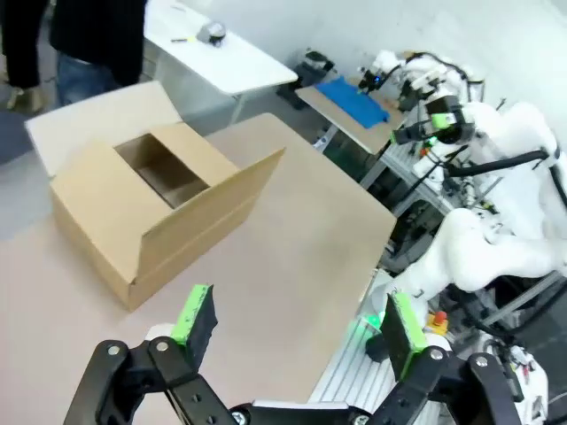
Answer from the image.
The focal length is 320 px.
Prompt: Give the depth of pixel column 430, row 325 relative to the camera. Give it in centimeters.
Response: 91.2 cm.

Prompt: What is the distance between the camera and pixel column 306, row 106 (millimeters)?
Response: 3232 mm.

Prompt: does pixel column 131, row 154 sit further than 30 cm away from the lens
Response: Yes.

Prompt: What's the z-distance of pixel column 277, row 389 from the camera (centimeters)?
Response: 52.0 cm.

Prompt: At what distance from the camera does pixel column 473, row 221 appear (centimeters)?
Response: 75.5 cm.

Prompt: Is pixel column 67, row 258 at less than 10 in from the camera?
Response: No.

